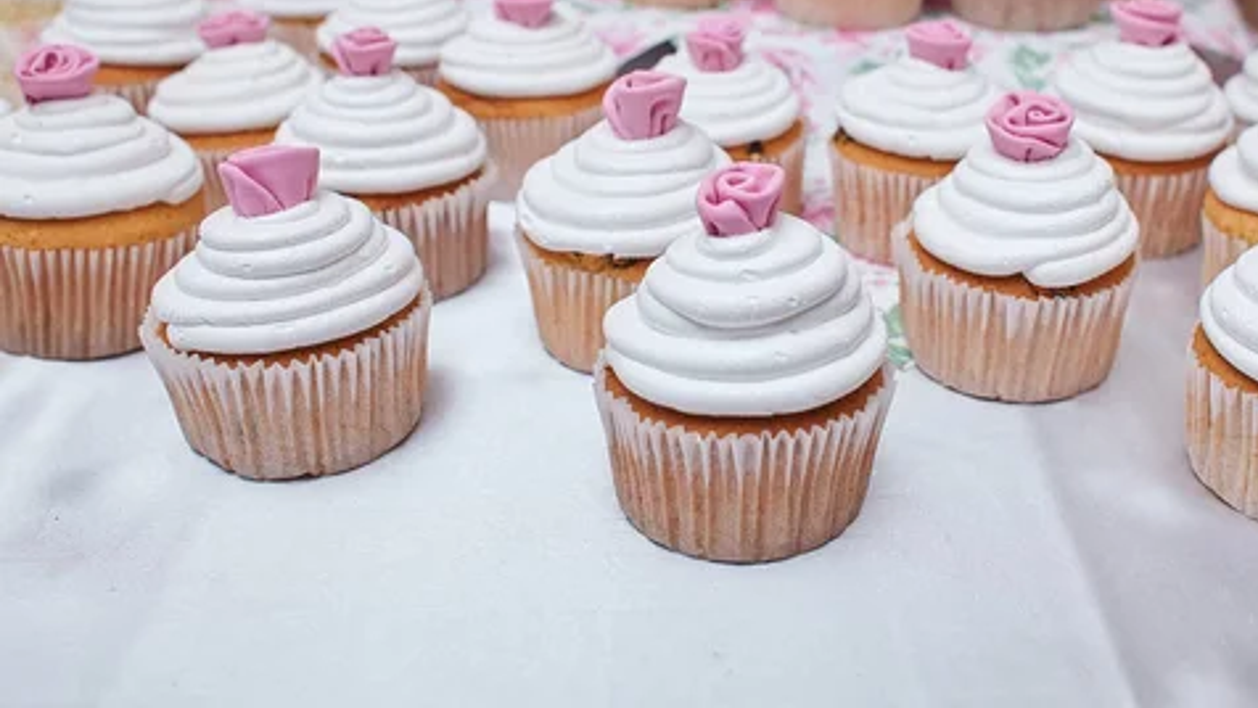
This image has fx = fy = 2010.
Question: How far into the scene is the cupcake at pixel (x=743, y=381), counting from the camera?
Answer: About 46.4 centimeters.

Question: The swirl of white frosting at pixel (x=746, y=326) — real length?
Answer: About 6.3 centimeters.

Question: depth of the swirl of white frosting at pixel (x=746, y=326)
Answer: About 46.4 centimeters.

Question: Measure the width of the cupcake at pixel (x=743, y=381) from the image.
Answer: About 7.0 centimeters.

